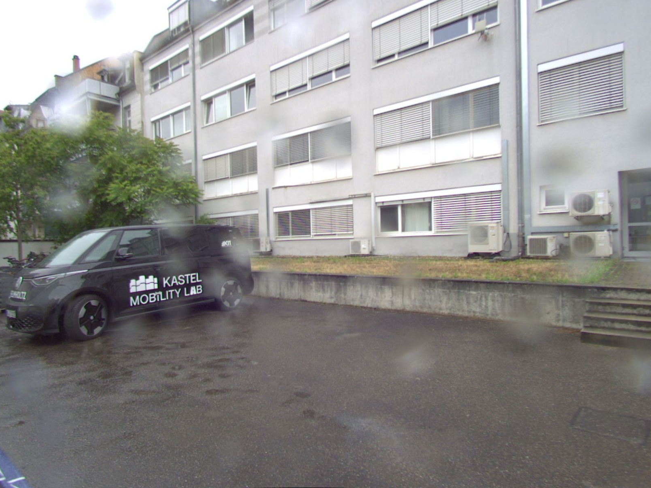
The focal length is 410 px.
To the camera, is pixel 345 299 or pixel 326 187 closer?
pixel 345 299

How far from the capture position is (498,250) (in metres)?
11.8

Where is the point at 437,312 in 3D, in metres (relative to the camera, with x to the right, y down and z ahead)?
(2.06, 1.23, 7.62)

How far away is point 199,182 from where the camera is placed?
2126cm

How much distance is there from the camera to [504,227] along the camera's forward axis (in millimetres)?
11838

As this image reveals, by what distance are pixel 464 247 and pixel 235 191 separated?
11.5 meters

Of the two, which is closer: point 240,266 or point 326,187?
point 240,266

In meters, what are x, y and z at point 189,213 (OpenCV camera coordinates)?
(-7.47, -1.63, 21.93)

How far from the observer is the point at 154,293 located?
7.29 metres

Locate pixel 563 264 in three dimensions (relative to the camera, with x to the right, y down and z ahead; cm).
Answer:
(530, 44, 937)

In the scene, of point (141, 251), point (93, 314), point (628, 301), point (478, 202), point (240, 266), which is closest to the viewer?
point (628, 301)

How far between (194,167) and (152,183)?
192 inches

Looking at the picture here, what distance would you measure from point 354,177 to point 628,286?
33.6 feet

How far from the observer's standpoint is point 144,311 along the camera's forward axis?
23.8ft

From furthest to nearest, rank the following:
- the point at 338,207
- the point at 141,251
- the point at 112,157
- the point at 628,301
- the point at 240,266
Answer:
the point at 112,157, the point at 338,207, the point at 240,266, the point at 141,251, the point at 628,301

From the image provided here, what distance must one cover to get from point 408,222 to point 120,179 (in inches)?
488

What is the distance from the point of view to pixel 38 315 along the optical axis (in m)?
5.93

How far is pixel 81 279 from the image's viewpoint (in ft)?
20.8

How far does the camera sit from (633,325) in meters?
5.47

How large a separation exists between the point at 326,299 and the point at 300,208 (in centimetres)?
827

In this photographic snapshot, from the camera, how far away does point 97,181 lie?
17.2 m

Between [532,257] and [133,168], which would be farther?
[133,168]

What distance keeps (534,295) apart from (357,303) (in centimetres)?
337
